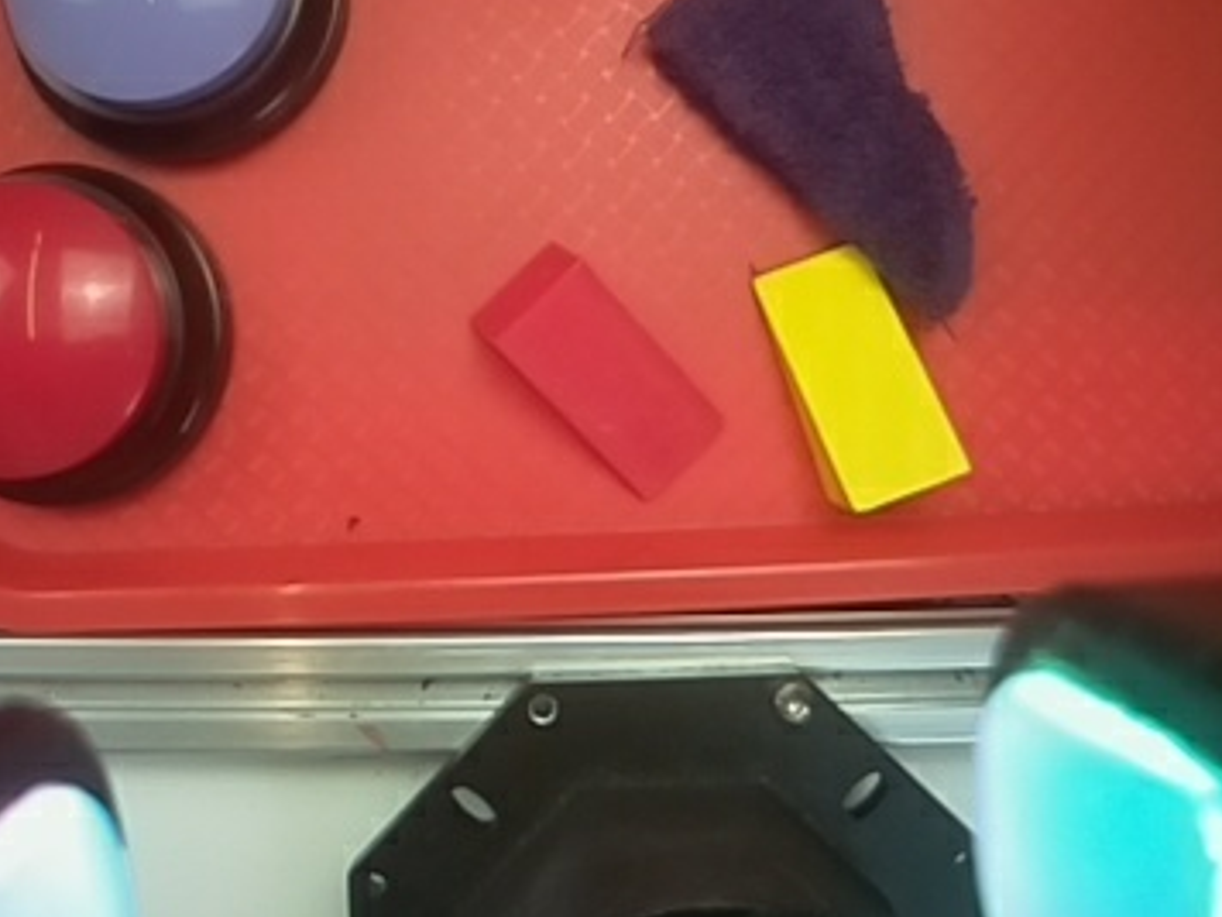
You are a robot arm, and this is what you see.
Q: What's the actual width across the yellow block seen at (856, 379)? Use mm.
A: My estimate is 32 mm.
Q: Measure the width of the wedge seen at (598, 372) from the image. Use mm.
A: roughly 31 mm
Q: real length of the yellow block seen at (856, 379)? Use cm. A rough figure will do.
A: 6 cm.
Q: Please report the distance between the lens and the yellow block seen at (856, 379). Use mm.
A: Its depth is about 280 mm.
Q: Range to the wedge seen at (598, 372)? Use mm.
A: About 278 mm from the camera.
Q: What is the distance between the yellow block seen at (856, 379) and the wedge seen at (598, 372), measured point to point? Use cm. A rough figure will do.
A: About 6 cm apart.
